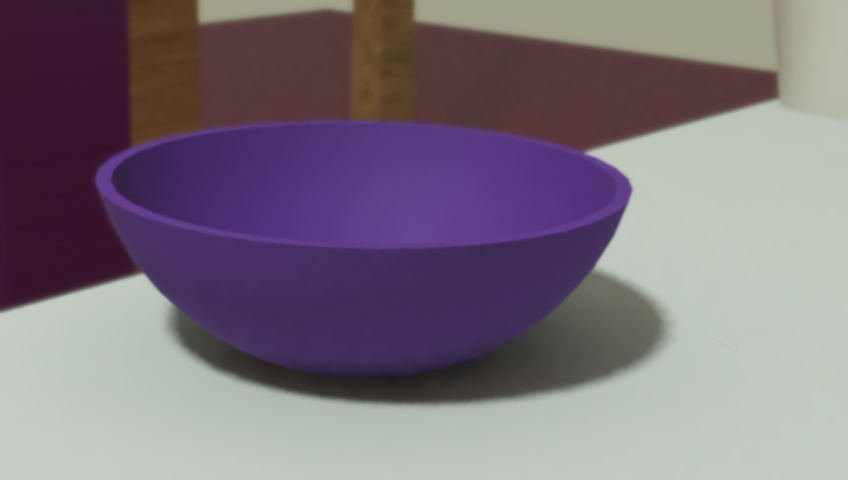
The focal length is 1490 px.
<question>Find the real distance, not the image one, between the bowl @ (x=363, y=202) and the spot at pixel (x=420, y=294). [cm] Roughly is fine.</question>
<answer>9 cm</answer>
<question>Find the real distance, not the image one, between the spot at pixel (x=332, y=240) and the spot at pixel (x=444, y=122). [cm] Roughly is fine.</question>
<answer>396 cm</answer>
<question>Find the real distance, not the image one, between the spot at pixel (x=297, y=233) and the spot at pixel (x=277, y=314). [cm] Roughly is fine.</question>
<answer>8 cm</answer>
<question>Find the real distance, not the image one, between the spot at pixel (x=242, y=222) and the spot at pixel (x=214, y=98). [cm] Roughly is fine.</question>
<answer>426 cm</answer>
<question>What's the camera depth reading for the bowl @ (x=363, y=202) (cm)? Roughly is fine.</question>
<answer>35 cm</answer>
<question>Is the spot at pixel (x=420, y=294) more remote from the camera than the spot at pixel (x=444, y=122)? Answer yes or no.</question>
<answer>No</answer>
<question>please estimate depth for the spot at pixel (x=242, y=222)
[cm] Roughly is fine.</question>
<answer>34 cm</answer>
